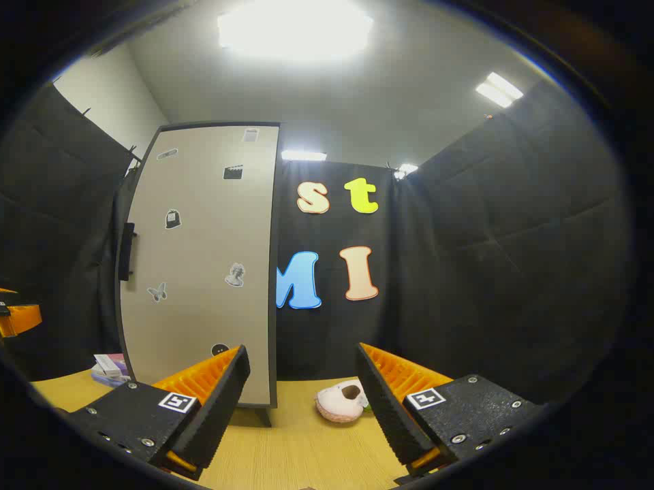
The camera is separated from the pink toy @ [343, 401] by 0.427 metres.
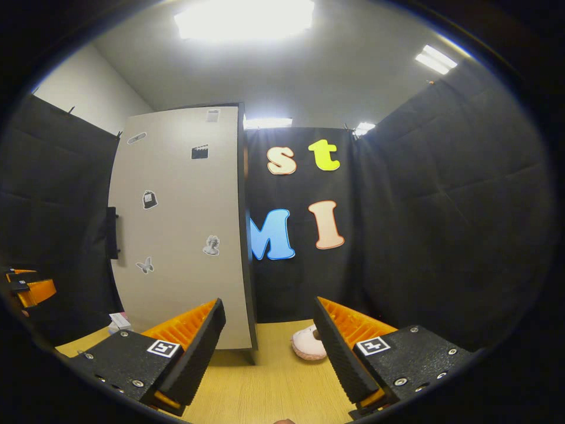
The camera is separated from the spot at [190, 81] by 1.448 metres.
